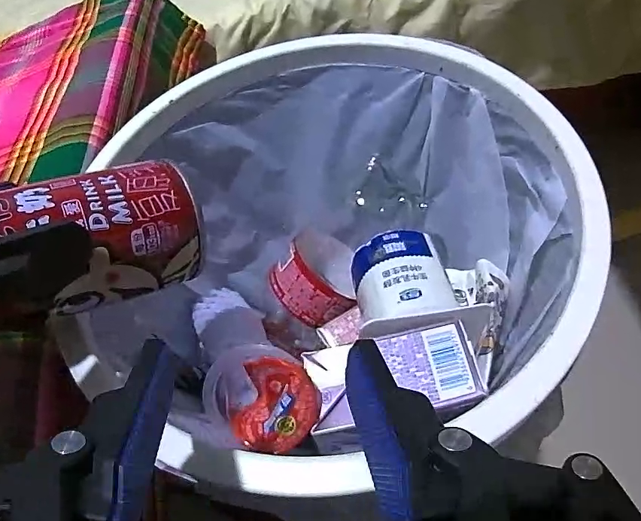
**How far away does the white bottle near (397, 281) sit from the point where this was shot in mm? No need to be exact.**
212 millimetres

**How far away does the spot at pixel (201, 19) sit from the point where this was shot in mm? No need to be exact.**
498 millimetres

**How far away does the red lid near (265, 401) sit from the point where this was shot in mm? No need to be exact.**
168 millimetres

